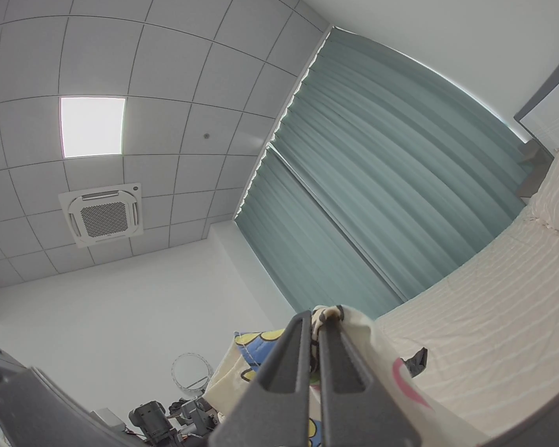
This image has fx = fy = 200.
Input: Estimate how far from the lens point (x=441, y=220) is. Measure in feet. Tell me briefly.
Output: 4.6 ft, roughly.
Input: Along the optical axis, what's the offset from point (x=448, y=264) to point (x=254, y=65) in feet? Tell me briefly.
Output: 1.0 ft.
Input: Please give distance of point (x=161, y=344) from point (x=315, y=255). Measure in feet. Tell me briefly.
Output: My estimate is 7.7 ft.
Input: Less than 5 ft from the camera: is that where point (x=277, y=302) is?
Output: no
Input: farther from camera: point (x=192, y=55) or point (x=161, y=344)? Tell me briefly.
Output: Point (x=161, y=344) is the more distant one.
